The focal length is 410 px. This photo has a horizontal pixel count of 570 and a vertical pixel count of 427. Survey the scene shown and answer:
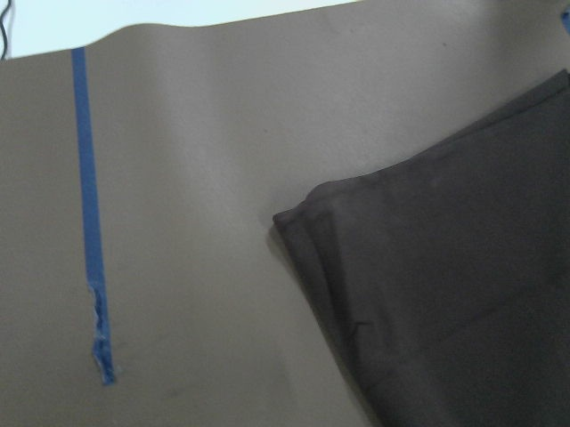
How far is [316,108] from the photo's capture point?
1.002ft

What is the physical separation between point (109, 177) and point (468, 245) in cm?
23.5

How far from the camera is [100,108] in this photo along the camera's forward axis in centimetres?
29.7

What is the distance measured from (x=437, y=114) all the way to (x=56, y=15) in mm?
446

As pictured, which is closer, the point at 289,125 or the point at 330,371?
the point at 330,371

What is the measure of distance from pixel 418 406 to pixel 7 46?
0.533 metres

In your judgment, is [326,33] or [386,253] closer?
[386,253]

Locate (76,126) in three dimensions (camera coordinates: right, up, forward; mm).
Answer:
(-146, 62, 289)

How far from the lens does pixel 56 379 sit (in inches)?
8.58

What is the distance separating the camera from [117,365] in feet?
0.730

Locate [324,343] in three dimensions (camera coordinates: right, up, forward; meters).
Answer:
(0.022, -0.072, 0.232)

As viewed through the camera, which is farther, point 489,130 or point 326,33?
point 326,33

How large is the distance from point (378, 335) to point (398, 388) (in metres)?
0.029

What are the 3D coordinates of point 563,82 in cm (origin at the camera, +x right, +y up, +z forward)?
(21.9, 10.6, 32.5)

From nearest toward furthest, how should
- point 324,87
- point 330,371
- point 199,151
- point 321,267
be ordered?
point 330,371 → point 321,267 → point 199,151 → point 324,87

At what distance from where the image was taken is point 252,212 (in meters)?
0.266

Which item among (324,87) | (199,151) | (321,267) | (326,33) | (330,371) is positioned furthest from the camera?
(326,33)

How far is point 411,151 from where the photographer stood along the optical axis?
29.1 centimetres

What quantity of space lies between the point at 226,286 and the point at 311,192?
0.083 meters

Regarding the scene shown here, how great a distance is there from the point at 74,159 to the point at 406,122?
0.233m

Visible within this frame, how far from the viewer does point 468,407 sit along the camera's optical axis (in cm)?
22.0

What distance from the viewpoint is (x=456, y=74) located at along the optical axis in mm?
325

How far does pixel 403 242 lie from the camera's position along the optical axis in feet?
0.855
